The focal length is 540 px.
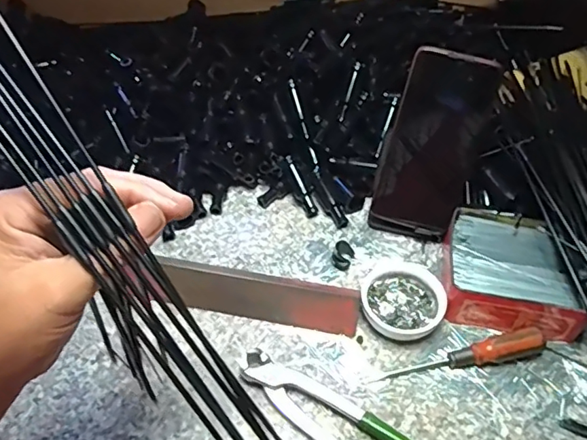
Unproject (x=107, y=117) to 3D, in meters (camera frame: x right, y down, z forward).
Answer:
(-0.206, -0.114, 0.597)

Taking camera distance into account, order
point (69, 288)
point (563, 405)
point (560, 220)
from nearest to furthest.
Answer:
point (69, 288) < point (563, 405) < point (560, 220)

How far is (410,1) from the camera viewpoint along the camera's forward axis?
2.221ft

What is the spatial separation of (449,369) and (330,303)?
0.376 ft

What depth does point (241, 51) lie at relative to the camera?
671 millimetres

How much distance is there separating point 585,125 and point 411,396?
32.1cm

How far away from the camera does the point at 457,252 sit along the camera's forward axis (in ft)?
1.635

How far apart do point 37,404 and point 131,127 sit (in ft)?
1.020

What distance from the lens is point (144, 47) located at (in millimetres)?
704

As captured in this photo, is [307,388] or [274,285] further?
[274,285]

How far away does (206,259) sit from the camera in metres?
0.537

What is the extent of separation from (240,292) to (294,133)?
7.55 inches

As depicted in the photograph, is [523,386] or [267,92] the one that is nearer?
[523,386]

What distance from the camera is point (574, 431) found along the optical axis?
421 mm

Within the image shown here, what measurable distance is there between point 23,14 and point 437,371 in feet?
2.698

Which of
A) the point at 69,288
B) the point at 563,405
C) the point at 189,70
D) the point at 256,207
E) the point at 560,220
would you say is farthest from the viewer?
the point at 189,70

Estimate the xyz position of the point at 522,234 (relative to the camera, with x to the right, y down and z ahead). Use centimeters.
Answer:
(21.7, 1.4, 50.8)

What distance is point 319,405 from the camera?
434mm

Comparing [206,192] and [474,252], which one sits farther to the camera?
[206,192]

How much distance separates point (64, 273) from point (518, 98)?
0.494m

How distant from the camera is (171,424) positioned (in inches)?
16.64

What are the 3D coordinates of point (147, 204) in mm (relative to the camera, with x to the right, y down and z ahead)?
(-65, -7, 239)

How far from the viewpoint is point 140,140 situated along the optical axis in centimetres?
61.2
